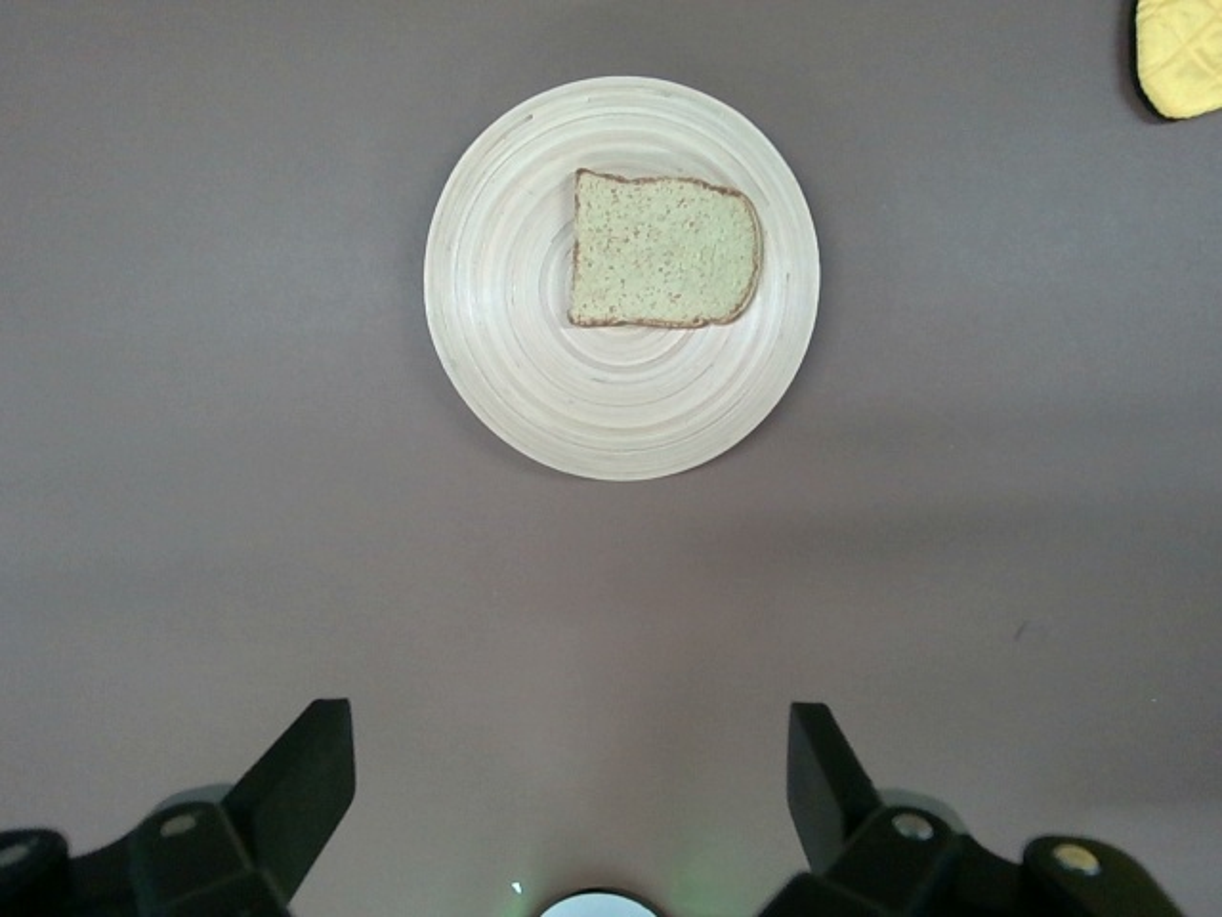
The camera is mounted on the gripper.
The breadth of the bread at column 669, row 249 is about 0.14 m.
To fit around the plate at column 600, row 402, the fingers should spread 0.30 m.
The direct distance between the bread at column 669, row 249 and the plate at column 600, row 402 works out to 0.13 m.
